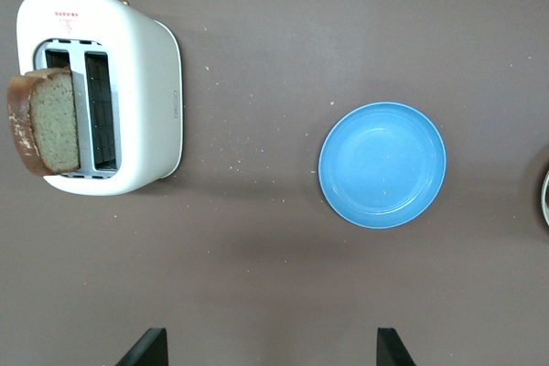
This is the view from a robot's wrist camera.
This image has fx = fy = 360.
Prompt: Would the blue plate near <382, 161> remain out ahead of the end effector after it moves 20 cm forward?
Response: yes

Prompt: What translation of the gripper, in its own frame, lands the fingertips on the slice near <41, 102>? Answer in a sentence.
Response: The hand-frame displacement from the fingertips to the slice near <41, 102> is 23.6 cm left, 14.3 cm up and 18.8 cm forward.

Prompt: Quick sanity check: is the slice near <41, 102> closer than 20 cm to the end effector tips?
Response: no

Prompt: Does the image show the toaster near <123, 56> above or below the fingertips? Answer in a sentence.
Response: In the image, the toaster near <123, 56> is above the fingertips.

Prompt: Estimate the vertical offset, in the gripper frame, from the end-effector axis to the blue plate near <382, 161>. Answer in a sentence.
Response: In the tool frame, the up-or-down offset from the tool line to the blue plate near <382, 161> is 9.1 cm up.

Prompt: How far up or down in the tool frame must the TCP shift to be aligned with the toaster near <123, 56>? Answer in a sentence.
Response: For the arm to point straight at the toaster near <123, 56>, its up/down shift in the gripper's frame is 19.9 cm up.

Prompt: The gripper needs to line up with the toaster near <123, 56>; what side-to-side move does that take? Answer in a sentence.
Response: The arm's lateral step to align the jaws with the toaster near <123, 56> is 17.6 cm left.

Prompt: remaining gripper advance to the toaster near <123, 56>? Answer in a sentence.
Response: Ignoring sideways offset, the toaster near <123, 56> is ahead of the fingertips along the approach axis by 23.3 cm.

